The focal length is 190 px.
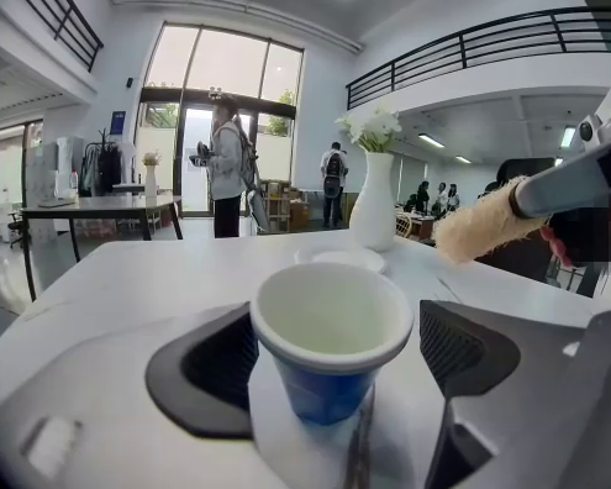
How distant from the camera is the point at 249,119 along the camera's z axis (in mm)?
3530

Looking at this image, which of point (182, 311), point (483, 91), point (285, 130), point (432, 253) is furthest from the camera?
point (285, 130)

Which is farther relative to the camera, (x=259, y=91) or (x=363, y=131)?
(x=259, y=91)

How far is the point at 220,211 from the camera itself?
1552 mm

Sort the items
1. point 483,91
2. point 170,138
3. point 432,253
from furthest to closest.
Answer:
1. point 170,138
2. point 483,91
3. point 432,253

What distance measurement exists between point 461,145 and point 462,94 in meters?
2.843

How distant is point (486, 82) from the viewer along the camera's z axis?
118.2 centimetres

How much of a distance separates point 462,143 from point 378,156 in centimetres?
566.3

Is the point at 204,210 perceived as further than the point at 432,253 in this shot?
Yes

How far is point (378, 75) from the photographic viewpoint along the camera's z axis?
2886 millimetres

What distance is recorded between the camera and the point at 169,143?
10.178 feet

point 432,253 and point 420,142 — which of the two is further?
point 420,142

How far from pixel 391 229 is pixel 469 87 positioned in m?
3.204

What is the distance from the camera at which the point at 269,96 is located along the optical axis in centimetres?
349.0

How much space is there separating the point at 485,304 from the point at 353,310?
9.12 inches

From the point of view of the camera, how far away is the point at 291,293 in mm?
93

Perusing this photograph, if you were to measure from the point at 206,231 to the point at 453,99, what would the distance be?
180.63 inches

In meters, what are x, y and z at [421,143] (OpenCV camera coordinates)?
(3.428, -2.973, 4.358)

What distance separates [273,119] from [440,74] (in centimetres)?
352.5

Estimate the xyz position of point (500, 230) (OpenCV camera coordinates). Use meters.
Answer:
(0.123, -0.004, 0.081)

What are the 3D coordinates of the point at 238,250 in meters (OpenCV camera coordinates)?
(-0.127, 0.012, 0.356)

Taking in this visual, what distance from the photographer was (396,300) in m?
0.078

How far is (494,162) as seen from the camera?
3413mm
